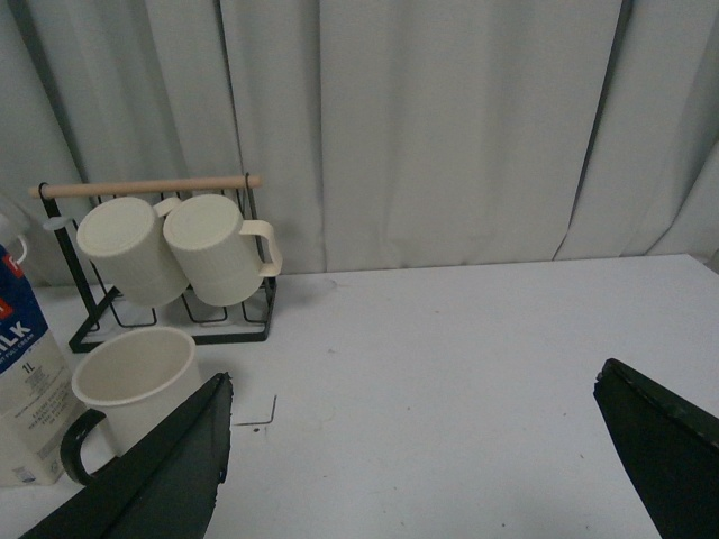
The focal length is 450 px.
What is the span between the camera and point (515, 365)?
474mm

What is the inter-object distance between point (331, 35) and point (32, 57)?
0.323 meters

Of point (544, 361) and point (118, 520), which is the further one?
point (544, 361)

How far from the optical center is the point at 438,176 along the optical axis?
55.4 cm

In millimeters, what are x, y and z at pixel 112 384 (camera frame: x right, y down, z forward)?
(-212, 94, 380)

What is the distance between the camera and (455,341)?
1.673ft

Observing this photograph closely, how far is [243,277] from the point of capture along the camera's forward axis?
1.525ft

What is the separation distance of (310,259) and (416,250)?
147 millimetres

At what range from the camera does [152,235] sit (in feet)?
1.399

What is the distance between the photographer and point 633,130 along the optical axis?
0.526 metres

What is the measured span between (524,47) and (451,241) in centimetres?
25.0

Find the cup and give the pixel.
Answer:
[136, 387]

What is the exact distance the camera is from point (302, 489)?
35.8cm

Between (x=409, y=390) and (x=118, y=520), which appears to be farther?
(x=409, y=390)

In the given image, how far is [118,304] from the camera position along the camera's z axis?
56.9 cm

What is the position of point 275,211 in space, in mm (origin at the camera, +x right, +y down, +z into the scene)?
(-108, -81, 572)

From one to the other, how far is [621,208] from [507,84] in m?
0.248

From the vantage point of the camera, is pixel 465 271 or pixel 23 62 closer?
pixel 23 62
